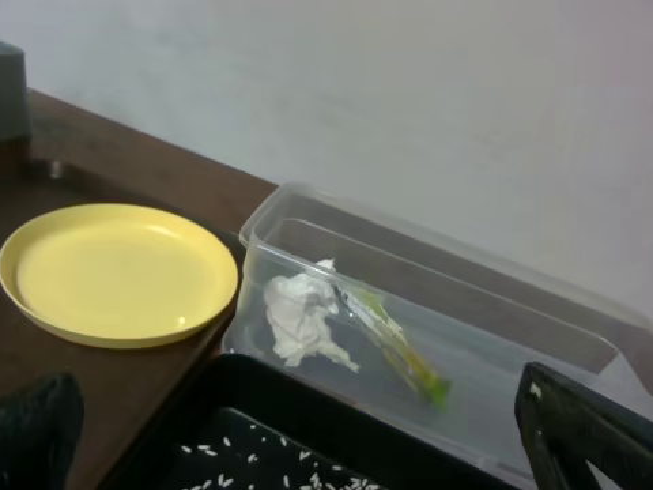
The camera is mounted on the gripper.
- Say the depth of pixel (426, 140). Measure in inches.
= 22.4
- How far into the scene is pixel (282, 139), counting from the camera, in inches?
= 24.1
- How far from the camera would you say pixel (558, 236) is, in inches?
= 22.8
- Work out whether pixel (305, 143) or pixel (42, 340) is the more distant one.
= pixel (305, 143)
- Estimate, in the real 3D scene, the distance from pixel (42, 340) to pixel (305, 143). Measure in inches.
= 16.4
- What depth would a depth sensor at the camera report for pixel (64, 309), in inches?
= 12.1
